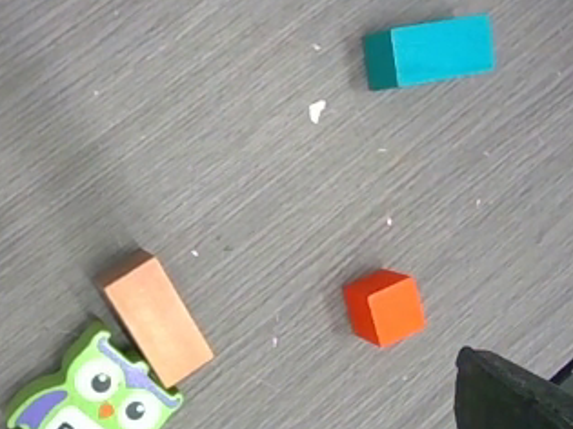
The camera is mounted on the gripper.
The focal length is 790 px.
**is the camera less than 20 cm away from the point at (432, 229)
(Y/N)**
N.

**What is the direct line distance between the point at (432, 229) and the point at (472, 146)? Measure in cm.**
4

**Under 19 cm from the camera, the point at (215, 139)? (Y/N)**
N.

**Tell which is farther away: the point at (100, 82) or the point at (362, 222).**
point at (362, 222)

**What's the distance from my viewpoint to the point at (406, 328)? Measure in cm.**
35

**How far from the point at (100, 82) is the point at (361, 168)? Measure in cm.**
12

